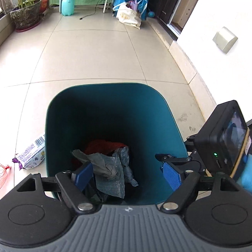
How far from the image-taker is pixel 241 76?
431 mm

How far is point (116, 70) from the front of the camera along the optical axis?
694mm

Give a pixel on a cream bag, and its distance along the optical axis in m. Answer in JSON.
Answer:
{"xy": [127, 16], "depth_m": 0.933}

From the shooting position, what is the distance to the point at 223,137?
128 mm

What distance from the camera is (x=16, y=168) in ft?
1.260

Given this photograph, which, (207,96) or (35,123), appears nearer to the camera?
(35,123)

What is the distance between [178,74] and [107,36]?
547 millimetres

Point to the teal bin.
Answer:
(110, 108)

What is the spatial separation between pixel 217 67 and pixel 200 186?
687 mm

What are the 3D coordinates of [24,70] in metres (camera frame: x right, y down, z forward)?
(-0.539, -0.297, 0.585)

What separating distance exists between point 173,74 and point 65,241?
0.880 metres

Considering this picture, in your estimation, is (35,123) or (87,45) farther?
(87,45)

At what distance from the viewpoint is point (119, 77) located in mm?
673

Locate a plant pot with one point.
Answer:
(26, 16)

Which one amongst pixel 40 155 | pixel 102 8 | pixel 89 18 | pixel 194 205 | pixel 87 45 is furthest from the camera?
pixel 102 8

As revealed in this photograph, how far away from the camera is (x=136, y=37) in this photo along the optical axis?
3.028 ft

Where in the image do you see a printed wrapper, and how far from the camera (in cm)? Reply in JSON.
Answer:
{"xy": [32, 153], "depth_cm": 37.4}

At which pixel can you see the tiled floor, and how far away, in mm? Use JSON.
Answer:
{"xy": [90, 58], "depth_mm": 705}

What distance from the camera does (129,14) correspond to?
0.904 m

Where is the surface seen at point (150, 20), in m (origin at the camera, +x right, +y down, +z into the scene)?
(0.227, -1.030, 1.115)

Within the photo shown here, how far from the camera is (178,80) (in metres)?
0.766

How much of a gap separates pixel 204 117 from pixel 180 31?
913mm
